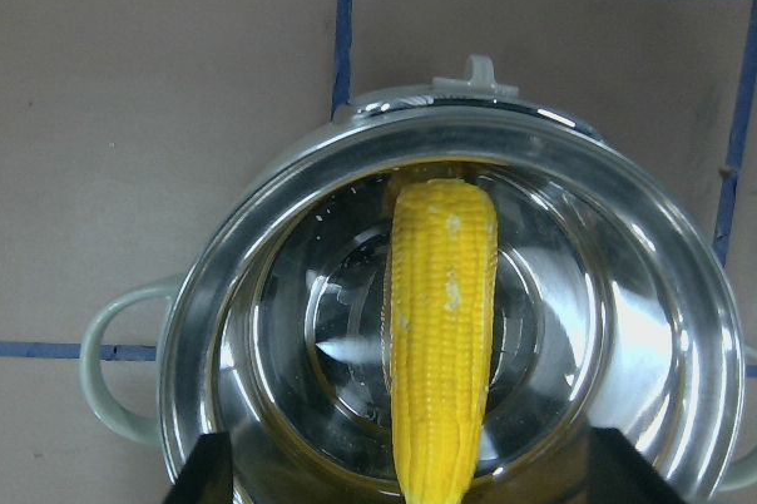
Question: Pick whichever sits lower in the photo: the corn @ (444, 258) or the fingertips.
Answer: the fingertips

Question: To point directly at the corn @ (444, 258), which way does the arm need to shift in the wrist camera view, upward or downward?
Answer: up

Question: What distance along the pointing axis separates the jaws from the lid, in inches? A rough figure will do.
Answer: roughly 5 inches

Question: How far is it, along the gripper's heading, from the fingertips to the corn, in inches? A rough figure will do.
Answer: roughly 4 inches

